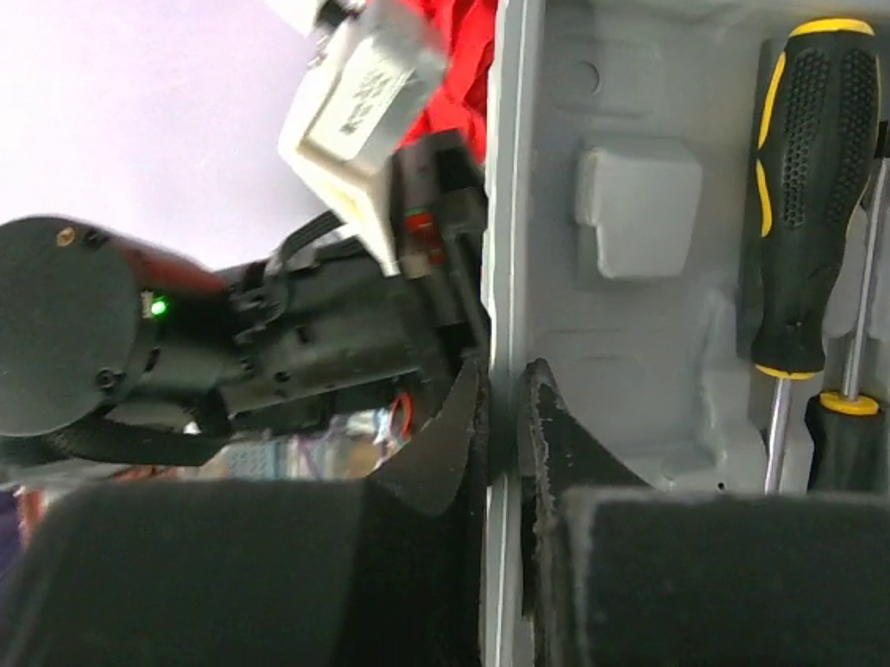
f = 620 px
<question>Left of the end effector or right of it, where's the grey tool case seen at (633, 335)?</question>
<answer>right</answer>
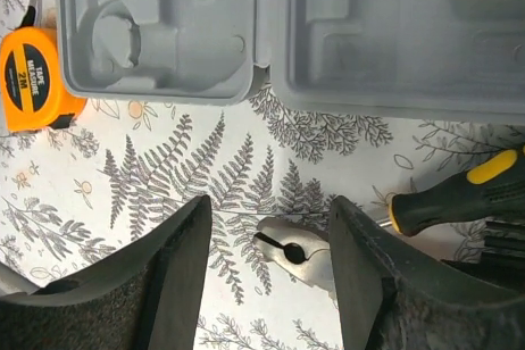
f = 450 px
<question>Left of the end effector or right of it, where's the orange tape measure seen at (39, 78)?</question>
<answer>left</answer>
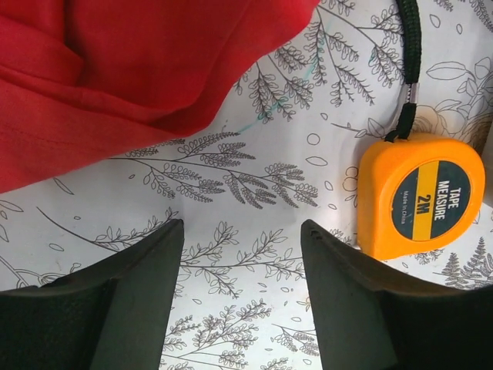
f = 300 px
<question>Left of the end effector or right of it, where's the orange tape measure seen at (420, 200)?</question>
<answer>right</answer>
